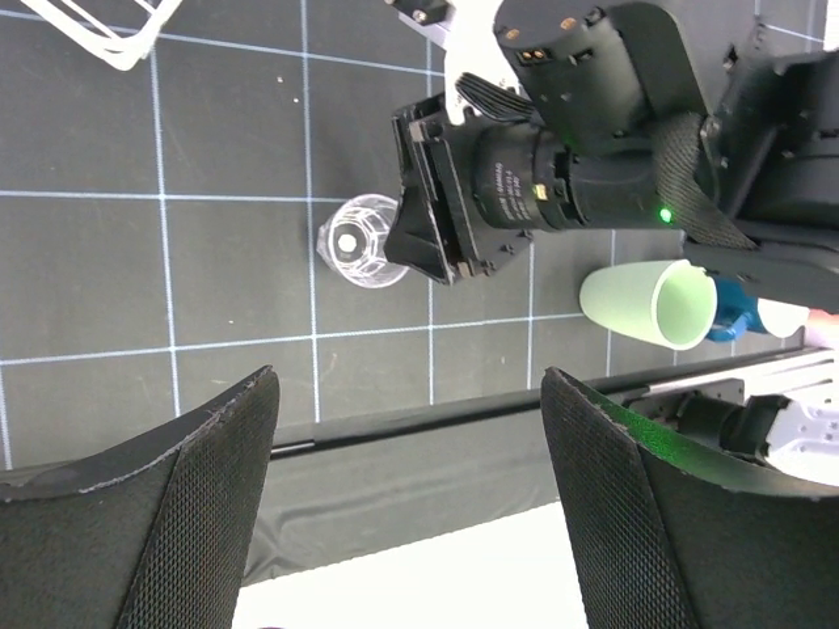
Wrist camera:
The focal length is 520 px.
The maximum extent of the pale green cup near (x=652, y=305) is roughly 12.2cm.
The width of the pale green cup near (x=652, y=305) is 7.1cm.
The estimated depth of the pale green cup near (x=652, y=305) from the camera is 42.6cm.
